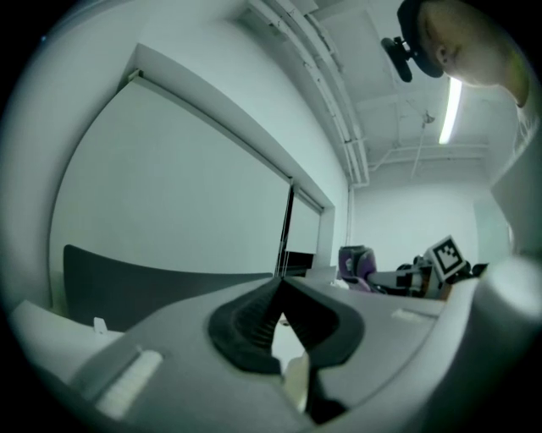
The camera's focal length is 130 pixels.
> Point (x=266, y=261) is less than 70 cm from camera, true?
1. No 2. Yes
1. No
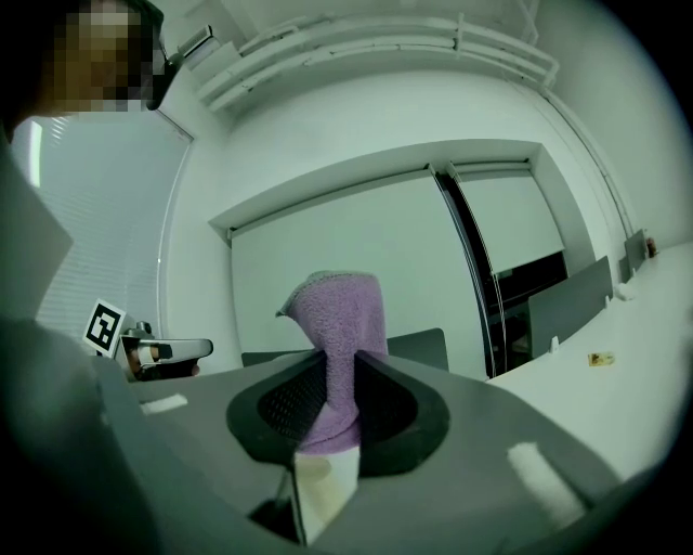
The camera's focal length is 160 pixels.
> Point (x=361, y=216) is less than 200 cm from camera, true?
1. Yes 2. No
1. Yes
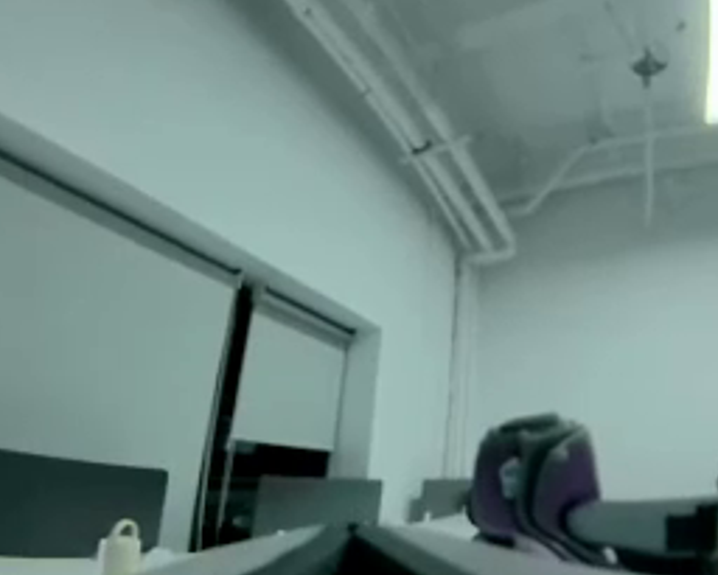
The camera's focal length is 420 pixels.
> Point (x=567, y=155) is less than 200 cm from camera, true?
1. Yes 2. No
2. No
